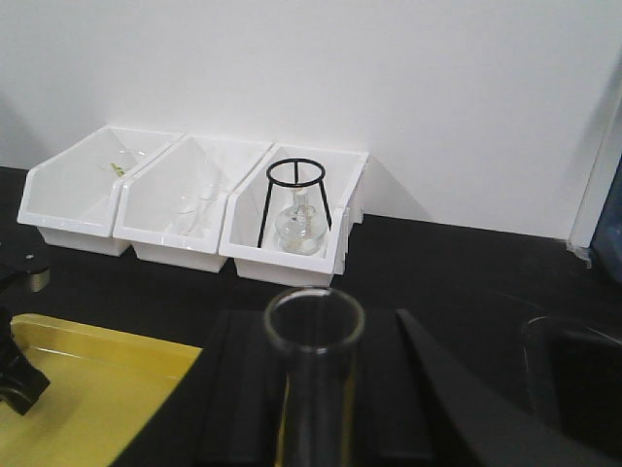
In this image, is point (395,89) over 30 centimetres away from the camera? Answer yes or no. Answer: yes
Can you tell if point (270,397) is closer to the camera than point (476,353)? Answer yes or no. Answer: yes
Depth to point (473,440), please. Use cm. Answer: 6.6
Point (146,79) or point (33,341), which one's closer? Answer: point (33,341)
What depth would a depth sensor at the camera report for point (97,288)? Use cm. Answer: 65.1
